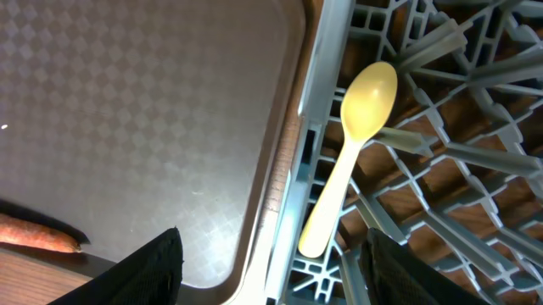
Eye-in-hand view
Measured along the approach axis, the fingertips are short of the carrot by 5 in.
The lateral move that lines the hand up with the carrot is 9 in to the left.
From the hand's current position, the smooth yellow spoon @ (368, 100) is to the right.
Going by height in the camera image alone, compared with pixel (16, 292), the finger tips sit higher.
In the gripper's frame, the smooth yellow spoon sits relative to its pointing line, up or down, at 1 in up.
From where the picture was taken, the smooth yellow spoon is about 7 in away.
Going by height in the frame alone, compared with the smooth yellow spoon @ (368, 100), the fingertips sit lower.
